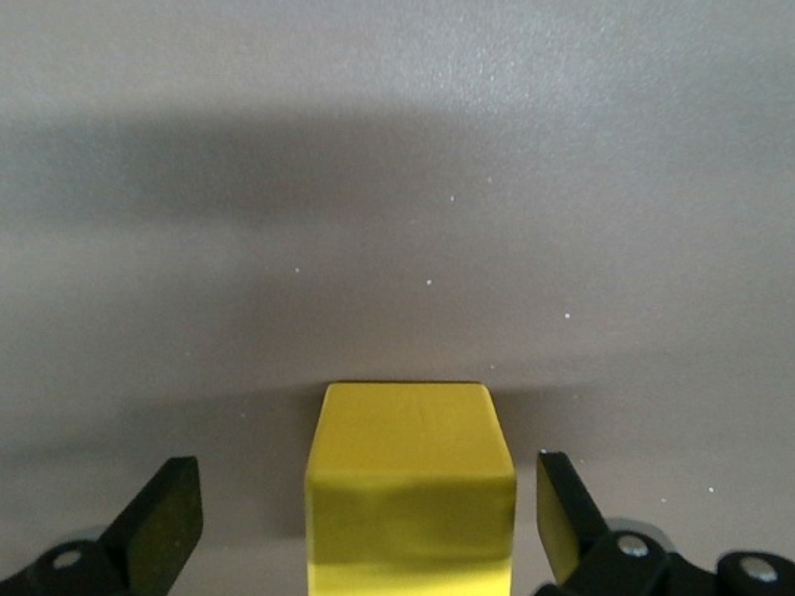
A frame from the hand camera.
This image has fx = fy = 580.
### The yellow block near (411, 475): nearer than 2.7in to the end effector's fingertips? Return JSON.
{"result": true}

